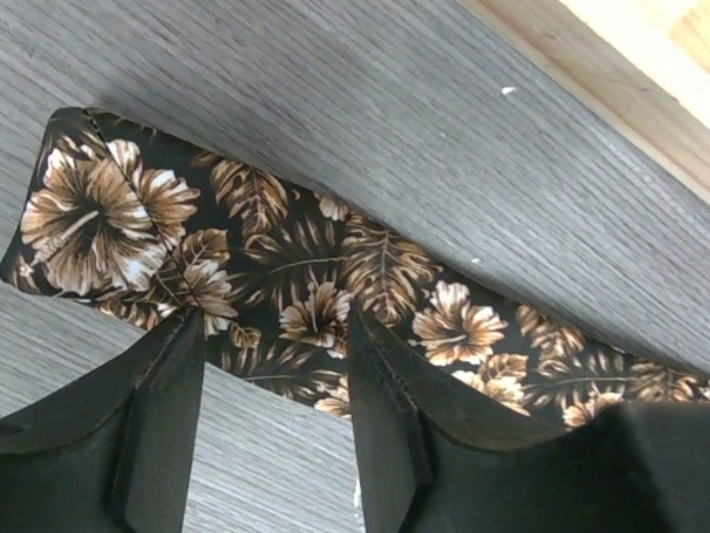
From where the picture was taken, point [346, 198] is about 15.2 cm away.
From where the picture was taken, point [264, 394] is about 17.4 cm away.
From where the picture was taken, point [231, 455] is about 18.1 cm away.
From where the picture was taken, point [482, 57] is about 14.4 cm away.
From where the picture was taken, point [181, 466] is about 10.8 cm away.
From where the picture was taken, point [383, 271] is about 15.1 cm away.
